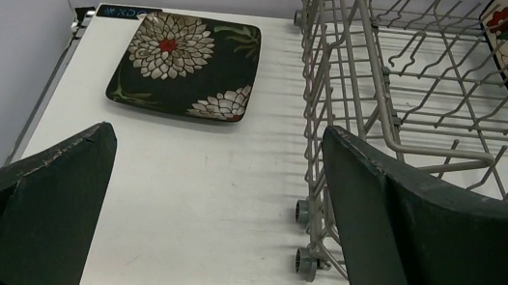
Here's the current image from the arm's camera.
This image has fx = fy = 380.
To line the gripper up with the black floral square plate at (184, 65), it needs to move 6.4 centimeters to the left.
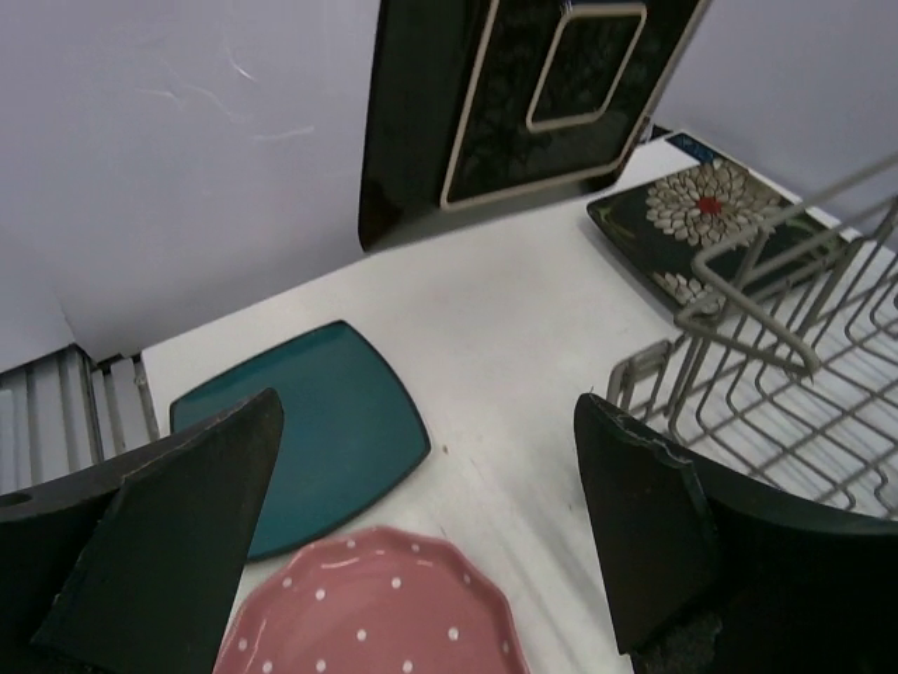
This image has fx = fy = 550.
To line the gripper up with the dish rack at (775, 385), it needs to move 27.7 centimeters to the right.
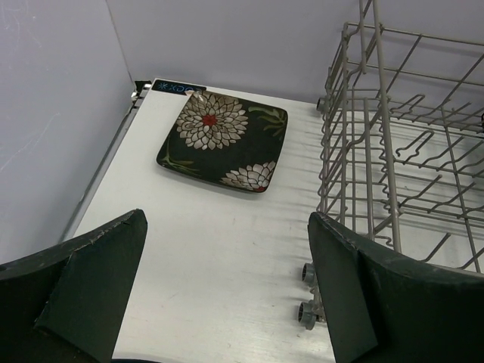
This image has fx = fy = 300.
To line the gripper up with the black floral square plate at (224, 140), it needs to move 1.8 centimeters to the left.
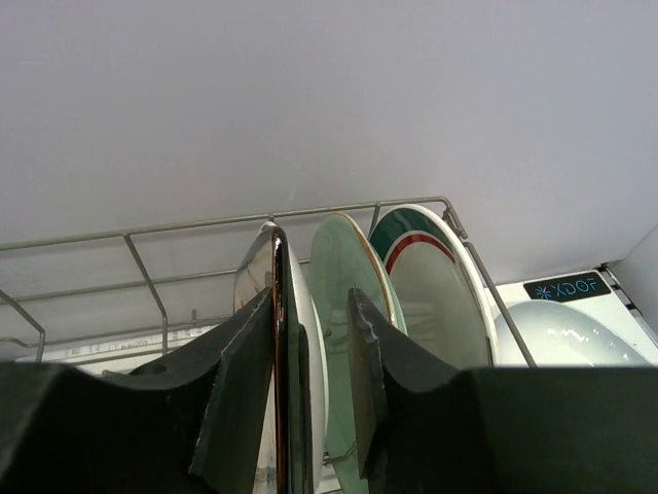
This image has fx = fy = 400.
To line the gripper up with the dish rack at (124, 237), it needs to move 14.7 centimeters to the left.
